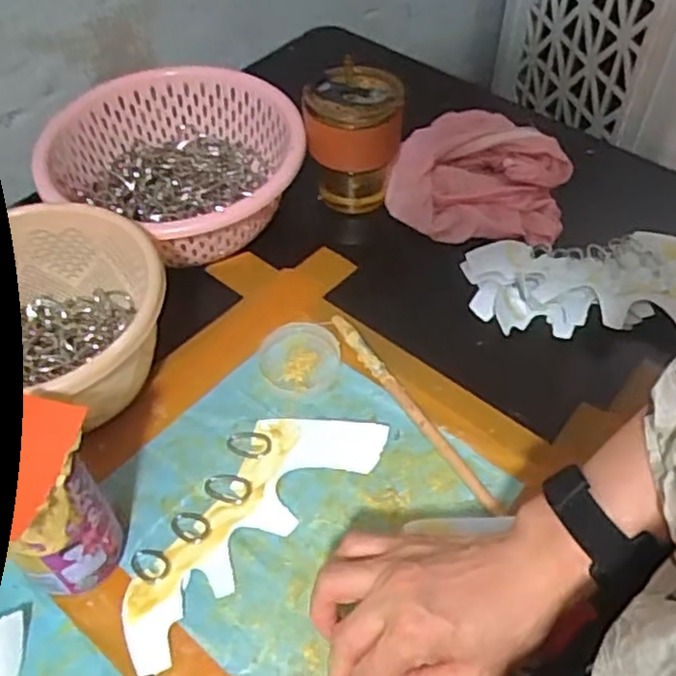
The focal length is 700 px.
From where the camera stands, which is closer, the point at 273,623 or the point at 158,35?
the point at 273,623

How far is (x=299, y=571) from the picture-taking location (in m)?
0.458

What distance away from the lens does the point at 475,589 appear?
1.189ft

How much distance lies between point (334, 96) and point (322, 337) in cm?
20.4

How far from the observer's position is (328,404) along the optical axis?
53.5 centimetres

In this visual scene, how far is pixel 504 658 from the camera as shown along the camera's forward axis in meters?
0.355

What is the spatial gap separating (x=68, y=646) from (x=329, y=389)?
9.58 inches

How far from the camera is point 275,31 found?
81.2 cm

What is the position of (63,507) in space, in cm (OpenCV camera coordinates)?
(-14.7, 9.0, 37.5)

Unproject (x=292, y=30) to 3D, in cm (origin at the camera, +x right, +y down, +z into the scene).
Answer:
(-5.4, -36.0, 82.2)

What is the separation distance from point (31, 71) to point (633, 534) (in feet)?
1.934

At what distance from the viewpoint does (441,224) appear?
2.063 ft

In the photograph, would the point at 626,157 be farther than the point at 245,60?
No

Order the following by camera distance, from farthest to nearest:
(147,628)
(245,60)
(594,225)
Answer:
(245,60) → (594,225) → (147,628)

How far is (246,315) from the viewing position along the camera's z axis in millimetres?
580

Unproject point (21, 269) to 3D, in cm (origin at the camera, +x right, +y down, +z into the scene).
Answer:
(-24.9, -5.4, 55.3)

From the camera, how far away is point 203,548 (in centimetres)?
46.2

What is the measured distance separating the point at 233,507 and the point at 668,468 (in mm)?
278

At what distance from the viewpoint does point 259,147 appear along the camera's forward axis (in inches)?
26.40

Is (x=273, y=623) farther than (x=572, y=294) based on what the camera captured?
No

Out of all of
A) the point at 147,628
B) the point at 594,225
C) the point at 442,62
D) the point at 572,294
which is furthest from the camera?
the point at 442,62

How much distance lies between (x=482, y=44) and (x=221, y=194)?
63.2 cm

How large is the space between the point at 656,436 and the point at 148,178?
0.499 meters
